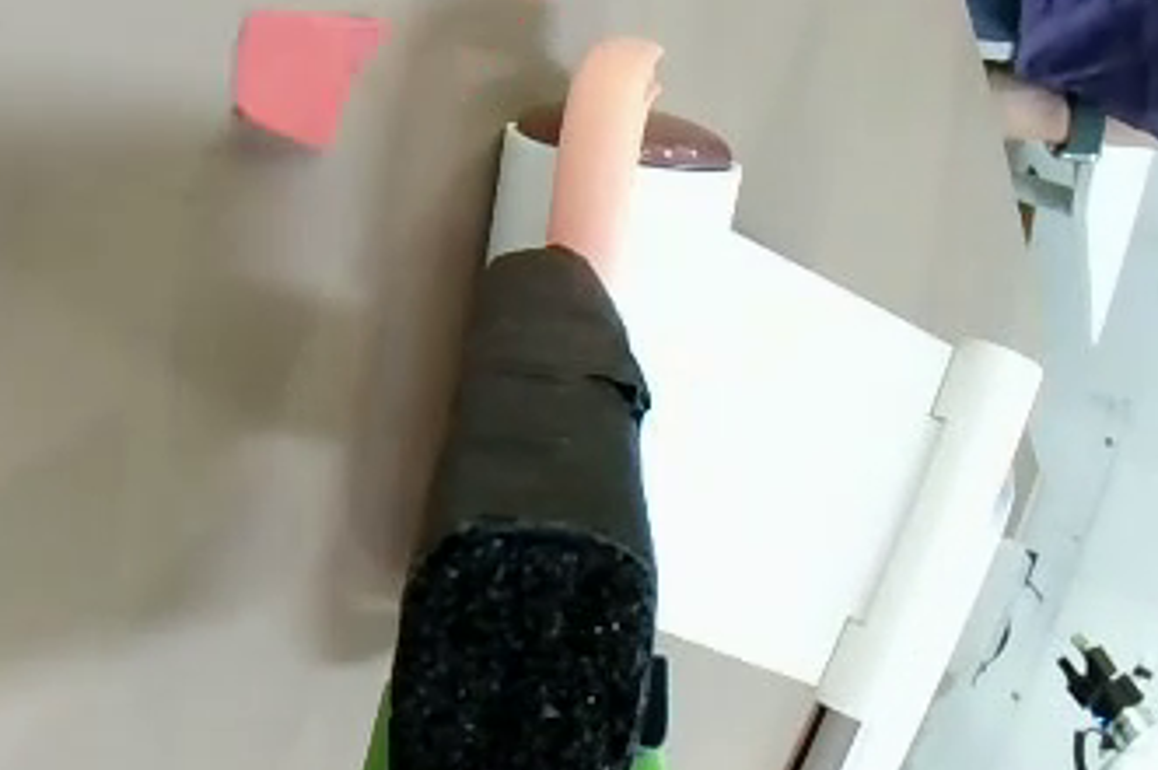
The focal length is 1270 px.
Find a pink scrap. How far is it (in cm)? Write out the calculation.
Pixel: (306, 71)
Endpoints: (295, 149), (315, 11)
Apparent size = √((315 − 295)² + (149 − 11)²) = 139 px
True size ≈ 2.1 cm
Depth = focal length × true size / apparent size = 1270 × 2.1 / 139 = 19.2 cm
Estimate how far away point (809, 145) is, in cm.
37.0
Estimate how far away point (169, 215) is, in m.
0.17
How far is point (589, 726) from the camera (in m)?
0.10
